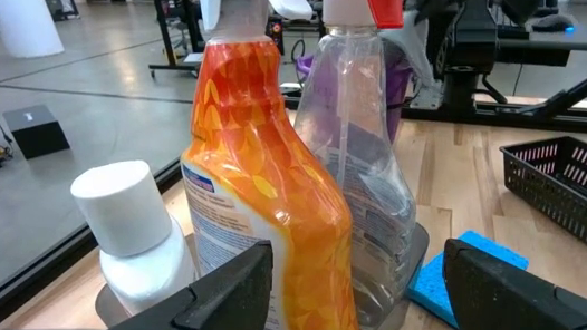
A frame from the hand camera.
**Drawing a vertical line through the white bottle at (x=148, y=270), how many of the orange-and-white bottle at (x=265, y=195) and the white bottle at (x=148, y=270) lie strictly to its left in the picture: none or one?**
None.

**Placing cropped thumbnails of the white bottle at (x=148, y=270) and the pink-trigger spray bottle at (x=339, y=125) side by side in their original left-to-right order, which would be at the left end, the white bottle at (x=148, y=270) or the pink-trigger spray bottle at (x=339, y=125)?**
The white bottle.

**Ranking the objects by how close they appear to the image's bottom edge, closest first, does the pink-trigger spray bottle at (x=339, y=125) rank above the orange-and-white bottle at (x=265, y=195)?**
No.

